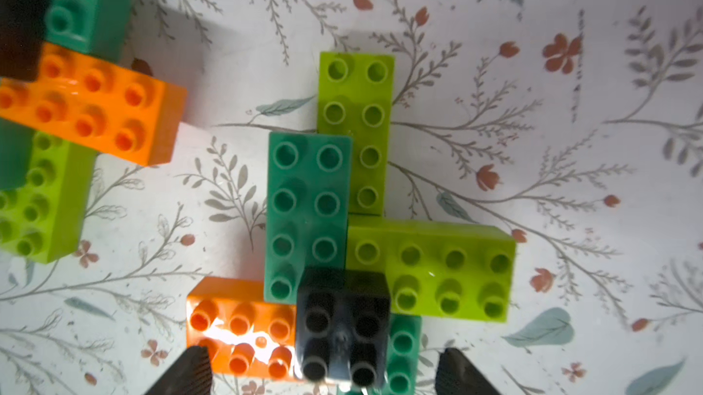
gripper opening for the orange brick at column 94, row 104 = 0.032 meters
